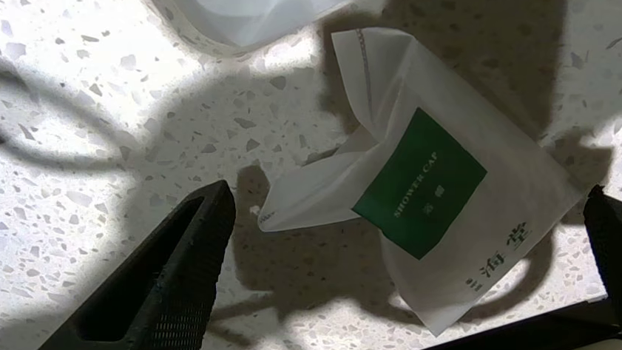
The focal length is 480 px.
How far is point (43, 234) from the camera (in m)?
0.164
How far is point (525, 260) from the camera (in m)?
0.169
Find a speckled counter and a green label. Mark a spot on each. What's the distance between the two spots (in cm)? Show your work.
Speckled counter: pixel (46, 179), depth ≈ 15.2 cm
Green label: pixel (419, 179), depth ≈ 11.3 cm
Offset in the image plane ≈ 11.4 cm
Depth offset = 15.2 - 11.3 = 3.9 cm
Distance = sqrt(offset in the image plane^2 + depth offset^2) = sqrt(11.4^2 + 3.9^2) = 12.0 cm
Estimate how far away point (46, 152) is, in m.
0.147
